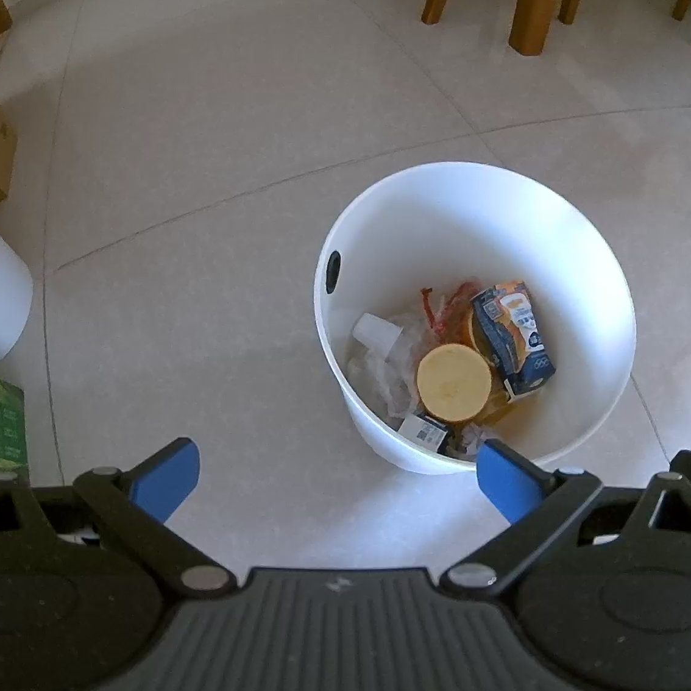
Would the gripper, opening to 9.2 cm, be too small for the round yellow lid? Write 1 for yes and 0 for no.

0

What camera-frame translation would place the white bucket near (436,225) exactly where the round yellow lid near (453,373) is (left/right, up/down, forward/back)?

right 1.8 cm / down 12.9 cm / forward 1.9 cm

